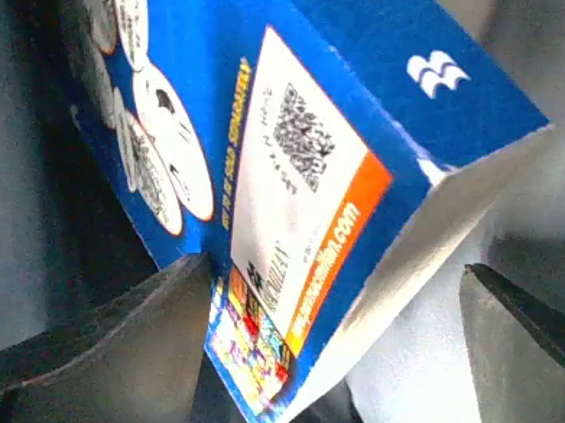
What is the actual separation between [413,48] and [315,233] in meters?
0.035

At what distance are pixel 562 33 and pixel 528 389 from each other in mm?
71

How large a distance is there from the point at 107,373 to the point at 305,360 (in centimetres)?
4.5

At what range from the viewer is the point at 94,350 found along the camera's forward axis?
0.292 feet

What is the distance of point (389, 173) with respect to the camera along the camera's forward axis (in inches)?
2.93

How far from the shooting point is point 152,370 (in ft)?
0.356

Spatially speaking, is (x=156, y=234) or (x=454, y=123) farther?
(x=156, y=234)

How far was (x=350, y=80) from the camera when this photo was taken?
75 mm

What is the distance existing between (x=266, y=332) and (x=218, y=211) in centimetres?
3.0

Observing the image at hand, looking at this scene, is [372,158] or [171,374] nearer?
[372,158]

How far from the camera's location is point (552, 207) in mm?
124

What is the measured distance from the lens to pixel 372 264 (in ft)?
0.281

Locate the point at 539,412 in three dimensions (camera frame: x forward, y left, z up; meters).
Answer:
(0.088, -0.042, -0.033)

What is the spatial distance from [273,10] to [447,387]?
0.131 m

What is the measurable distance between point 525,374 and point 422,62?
0.057 meters

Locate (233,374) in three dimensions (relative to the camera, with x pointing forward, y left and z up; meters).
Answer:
(0.166, 0.014, -0.047)

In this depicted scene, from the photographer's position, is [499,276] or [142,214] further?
[142,214]

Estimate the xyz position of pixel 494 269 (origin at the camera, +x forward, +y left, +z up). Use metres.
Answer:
(0.143, -0.056, -0.015)

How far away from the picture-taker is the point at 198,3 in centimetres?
10.1

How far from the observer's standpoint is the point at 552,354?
0.083m

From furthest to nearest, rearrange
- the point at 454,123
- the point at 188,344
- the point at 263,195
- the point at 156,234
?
the point at 156,234 → the point at 188,344 → the point at 263,195 → the point at 454,123

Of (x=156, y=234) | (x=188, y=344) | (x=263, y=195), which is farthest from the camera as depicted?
(x=156, y=234)

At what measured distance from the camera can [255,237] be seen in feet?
0.388
